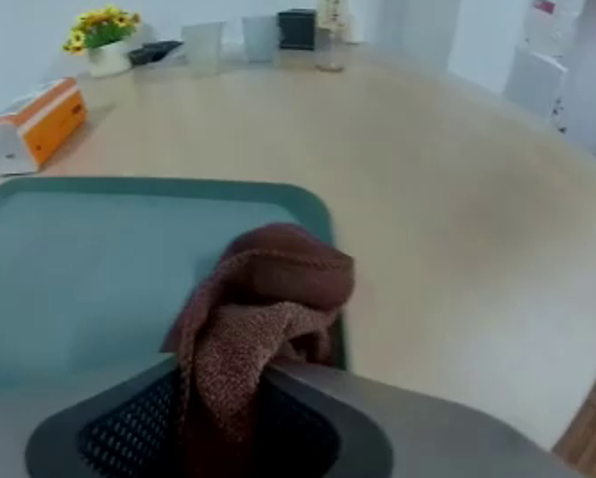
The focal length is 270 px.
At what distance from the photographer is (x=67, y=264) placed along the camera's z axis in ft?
0.483

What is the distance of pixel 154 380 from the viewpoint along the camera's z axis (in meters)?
0.071

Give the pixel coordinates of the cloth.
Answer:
[256,305]

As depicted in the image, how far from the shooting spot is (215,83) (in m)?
0.419

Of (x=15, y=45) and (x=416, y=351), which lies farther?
(x=15, y=45)

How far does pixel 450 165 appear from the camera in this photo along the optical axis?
0.285 meters

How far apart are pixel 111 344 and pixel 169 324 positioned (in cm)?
3.5

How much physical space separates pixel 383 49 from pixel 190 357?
950mm

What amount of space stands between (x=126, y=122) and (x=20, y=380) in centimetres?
34.3

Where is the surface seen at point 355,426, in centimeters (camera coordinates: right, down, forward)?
(1.6, 4.5, 6.1)

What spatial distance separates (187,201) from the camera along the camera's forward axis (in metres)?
0.202

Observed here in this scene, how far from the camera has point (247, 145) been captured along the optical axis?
0.273 meters

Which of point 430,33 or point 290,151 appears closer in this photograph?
point 290,151

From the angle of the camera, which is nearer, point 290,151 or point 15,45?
point 290,151

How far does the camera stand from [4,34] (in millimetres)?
341

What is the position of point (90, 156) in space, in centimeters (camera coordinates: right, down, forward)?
(-23.6, -9.7, 24.2)

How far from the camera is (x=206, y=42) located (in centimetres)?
40.3

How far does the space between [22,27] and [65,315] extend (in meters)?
0.914
